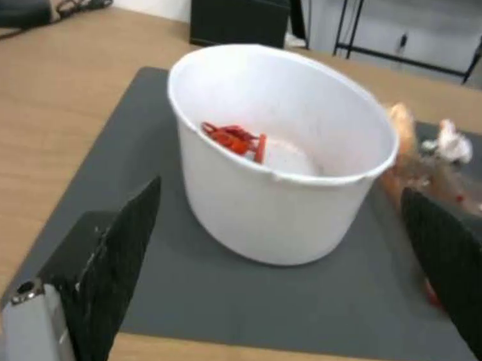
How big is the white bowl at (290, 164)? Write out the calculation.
Real size ≈ 19.5 cm
Endpoints: (168, 82), (357, 209)
Size in the image = √((357 - 168)² + (209 - 82)²) = 228 px
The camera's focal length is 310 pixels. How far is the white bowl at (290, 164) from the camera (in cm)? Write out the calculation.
Distance = focal length × real size / size in the image = 310 × 19.5 / 228 = 26.5 cm
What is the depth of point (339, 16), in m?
2.80
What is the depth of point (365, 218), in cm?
36.6
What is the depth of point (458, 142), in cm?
47.6
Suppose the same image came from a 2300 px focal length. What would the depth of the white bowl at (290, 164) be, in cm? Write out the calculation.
Distance = focal length × real size / size in the image = 2300 × 19.5 / 228 = 196.7 cm
